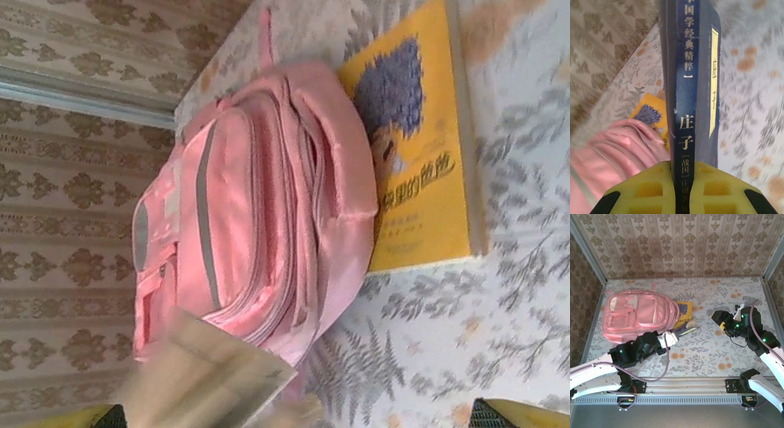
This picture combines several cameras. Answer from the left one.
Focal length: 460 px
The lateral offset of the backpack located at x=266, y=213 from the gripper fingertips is 2 centimeters to the left.
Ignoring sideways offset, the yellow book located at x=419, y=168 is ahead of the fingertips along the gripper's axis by 29 centimeters.
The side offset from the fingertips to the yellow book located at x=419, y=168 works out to 10 centimeters to the right.
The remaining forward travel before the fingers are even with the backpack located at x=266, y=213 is 32 centimeters.
